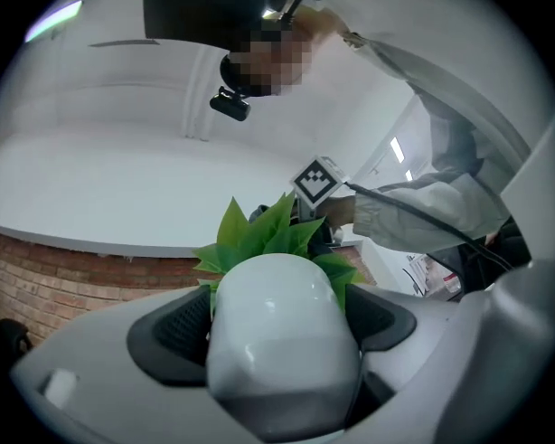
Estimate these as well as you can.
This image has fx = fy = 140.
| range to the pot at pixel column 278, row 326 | 0.058 m |
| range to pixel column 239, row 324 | 0.062 m |
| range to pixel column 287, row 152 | 2.029 m |
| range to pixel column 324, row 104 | 1.554 m |
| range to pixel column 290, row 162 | 2.026 m |
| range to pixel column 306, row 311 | 0.066 m |
